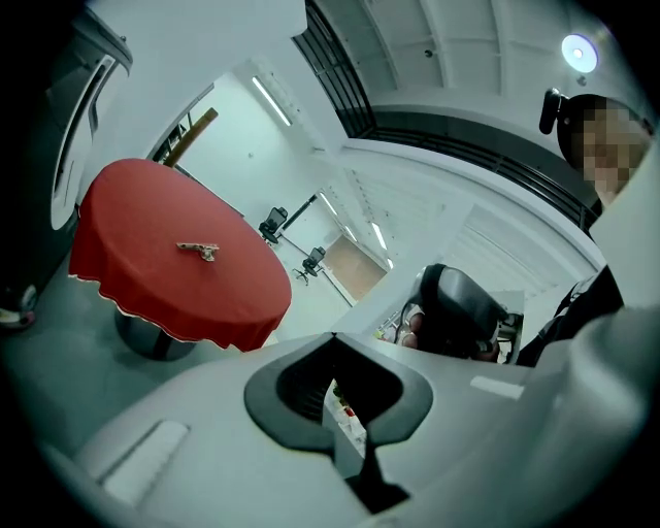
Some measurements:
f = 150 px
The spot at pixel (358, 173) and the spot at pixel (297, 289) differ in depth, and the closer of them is the spot at pixel (358, 173).
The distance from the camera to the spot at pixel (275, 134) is 2.81 m.
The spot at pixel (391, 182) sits 2.19 m from the camera.
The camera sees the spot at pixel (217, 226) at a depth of 0.64 m.
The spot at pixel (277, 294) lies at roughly 0.65 m from the camera.
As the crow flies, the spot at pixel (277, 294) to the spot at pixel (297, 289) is 3.33 m.
